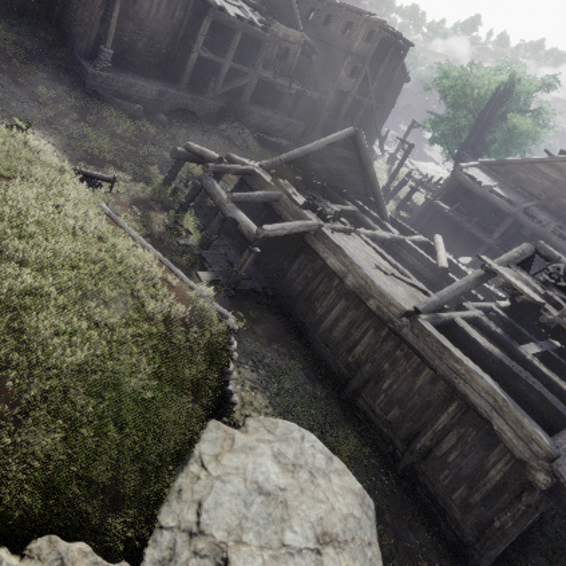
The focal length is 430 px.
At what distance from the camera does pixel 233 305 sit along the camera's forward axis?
15.1 metres

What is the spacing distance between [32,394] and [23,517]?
1.64 meters

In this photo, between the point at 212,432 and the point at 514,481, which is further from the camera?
the point at 514,481

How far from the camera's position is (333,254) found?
15.1m

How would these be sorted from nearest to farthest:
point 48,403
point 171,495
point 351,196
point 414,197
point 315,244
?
point 48,403 → point 171,495 → point 315,244 → point 351,196 → point 414,197

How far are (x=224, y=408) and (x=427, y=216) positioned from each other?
24.9 meters

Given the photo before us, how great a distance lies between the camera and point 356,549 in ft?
31.4

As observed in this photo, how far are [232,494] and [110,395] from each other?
11.8 ft

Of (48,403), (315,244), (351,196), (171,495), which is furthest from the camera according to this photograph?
(351,196)

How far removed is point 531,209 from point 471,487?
67.8 ft

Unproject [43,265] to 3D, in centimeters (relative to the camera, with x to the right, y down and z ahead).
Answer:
(-430, -33, 735)

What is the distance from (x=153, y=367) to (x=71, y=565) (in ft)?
10.0

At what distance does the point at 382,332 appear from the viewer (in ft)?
45.4

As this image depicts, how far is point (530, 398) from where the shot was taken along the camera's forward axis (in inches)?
520

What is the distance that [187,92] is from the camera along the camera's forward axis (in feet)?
81.9

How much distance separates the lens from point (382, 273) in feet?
49.7

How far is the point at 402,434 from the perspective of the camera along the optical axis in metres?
13.3

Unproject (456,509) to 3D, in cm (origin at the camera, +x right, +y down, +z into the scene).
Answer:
(439, 568, 1219)

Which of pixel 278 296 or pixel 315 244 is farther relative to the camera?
pixel 278 296

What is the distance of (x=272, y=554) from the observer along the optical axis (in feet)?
27.5

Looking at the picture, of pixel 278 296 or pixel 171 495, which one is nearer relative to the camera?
pixel 171 495

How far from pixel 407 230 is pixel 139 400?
18.4 meters

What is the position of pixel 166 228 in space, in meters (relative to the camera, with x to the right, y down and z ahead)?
(-4.67, -2.25, 16.61)
